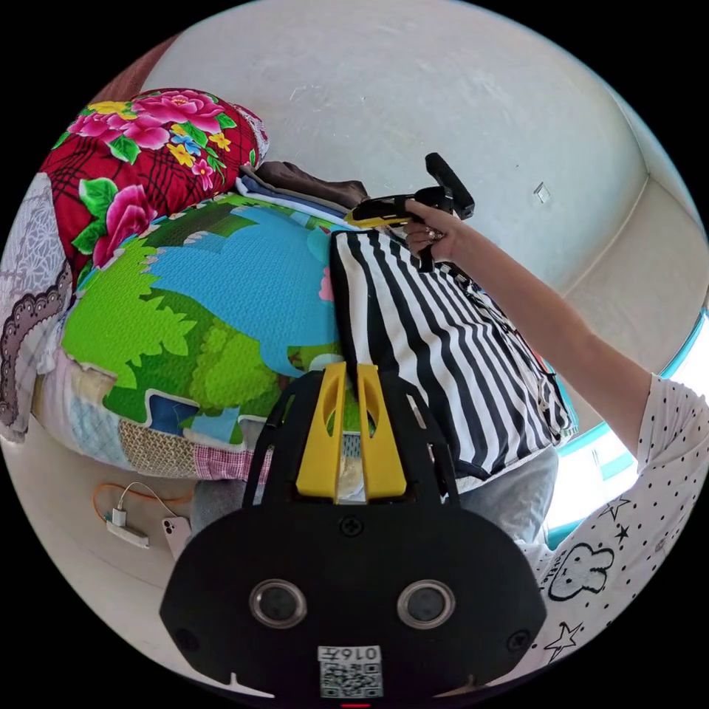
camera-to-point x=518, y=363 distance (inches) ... 23.8
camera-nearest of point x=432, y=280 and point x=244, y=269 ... point x=244, y=269
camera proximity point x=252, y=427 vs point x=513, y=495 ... point x=252, y=427
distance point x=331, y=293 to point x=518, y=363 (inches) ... 26.6
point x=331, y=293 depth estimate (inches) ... 14.7
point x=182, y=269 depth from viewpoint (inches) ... 9.2
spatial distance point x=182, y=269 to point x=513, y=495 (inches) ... 45.1
